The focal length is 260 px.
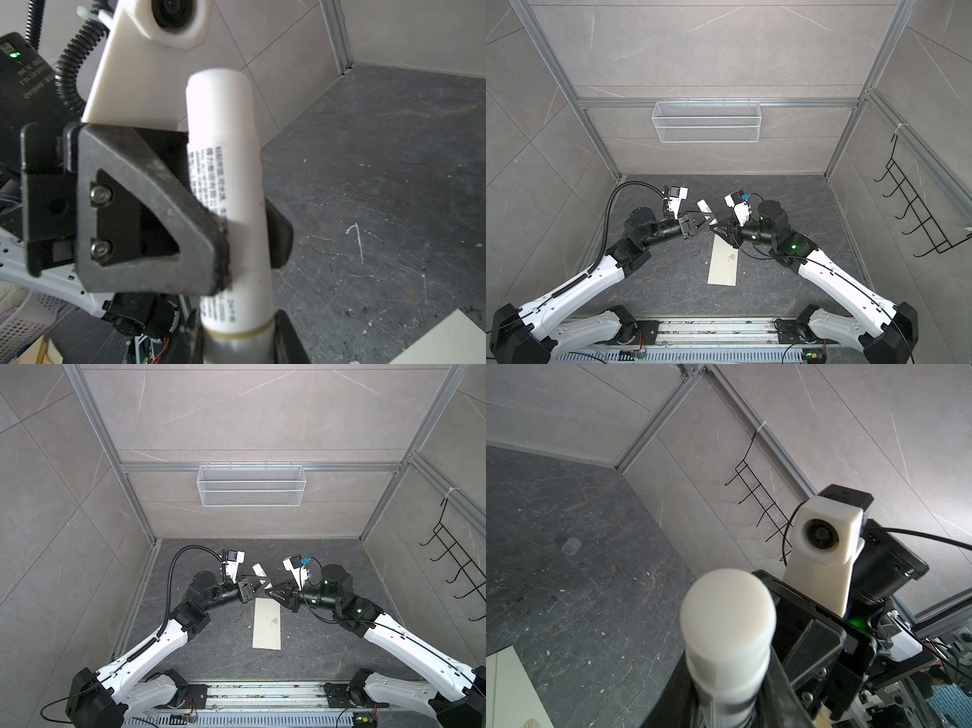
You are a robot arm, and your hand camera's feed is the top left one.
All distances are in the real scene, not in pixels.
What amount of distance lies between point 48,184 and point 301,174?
0.52 m

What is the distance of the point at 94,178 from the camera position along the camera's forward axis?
0.10 m

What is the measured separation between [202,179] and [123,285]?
0.171ft

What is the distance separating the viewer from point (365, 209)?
1.468 feet

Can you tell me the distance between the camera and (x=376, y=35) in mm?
657

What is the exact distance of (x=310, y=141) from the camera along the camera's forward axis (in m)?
0.64

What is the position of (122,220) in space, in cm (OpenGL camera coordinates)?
(-5.1, -1.5, -10.7)

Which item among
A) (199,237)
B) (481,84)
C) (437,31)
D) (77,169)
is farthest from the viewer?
(437,31)

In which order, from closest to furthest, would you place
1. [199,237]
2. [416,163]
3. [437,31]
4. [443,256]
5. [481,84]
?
[199,237]
[443,256]
[416,163]
[481,84]
[437,31]

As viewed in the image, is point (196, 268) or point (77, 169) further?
point (77, 169)

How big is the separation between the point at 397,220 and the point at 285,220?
39.5 centimetres

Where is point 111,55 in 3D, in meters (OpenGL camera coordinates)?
(-0.060, 0.054, -0.114)

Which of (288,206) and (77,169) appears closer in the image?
(77,169)

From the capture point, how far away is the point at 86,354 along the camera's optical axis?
1.847 ft

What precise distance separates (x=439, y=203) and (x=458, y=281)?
0.11 m

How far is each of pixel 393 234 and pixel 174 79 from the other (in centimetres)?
39.9

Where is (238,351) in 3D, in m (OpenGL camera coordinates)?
(-0.002, -0.047, -0.076)

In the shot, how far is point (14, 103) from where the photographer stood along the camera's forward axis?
0.484 ft

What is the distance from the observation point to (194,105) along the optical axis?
0.259 ft

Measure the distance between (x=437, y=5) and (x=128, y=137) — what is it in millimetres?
665

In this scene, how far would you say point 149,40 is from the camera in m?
0.12

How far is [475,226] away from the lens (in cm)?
35.2

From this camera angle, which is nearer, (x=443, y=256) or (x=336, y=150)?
(x=443, y=256)
